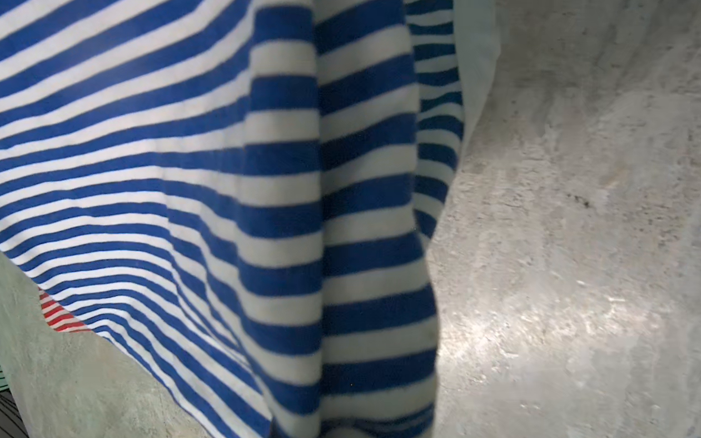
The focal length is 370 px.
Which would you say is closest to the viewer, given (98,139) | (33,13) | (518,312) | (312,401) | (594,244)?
(312,401)

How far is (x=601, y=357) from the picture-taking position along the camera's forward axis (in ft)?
0.57

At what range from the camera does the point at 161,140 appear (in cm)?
10.8

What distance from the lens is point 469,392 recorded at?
206 mm

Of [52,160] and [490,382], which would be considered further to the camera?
[490,382]

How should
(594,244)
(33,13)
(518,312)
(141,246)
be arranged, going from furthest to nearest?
(518,312) > (594,244) > (141,246) > (33,13)

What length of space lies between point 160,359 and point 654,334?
0.20 metres

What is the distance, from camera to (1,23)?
0.311 feet

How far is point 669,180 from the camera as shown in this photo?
14.7 cm

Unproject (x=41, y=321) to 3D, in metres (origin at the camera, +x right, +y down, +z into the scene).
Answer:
(-0.395, 0.122, 0.444)

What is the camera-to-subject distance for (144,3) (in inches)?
3.38

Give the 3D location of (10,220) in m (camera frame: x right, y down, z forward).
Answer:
(-0.151, 0.001, 0.151)

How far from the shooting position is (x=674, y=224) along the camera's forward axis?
0.493ft

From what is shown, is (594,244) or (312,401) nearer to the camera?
(312,401)

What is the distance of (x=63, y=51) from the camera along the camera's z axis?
98 millimetres

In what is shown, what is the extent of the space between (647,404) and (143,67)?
0.725ft

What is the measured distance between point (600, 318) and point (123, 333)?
210 mm

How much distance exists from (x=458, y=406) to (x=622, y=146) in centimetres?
13.9

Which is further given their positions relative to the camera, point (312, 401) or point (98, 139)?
point (98, 139)

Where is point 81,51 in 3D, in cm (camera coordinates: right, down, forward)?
(-7.7, -4.5, 9.7)

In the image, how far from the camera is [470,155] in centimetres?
17.2

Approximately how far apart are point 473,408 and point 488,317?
5.0cm

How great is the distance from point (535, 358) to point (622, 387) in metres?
0.03
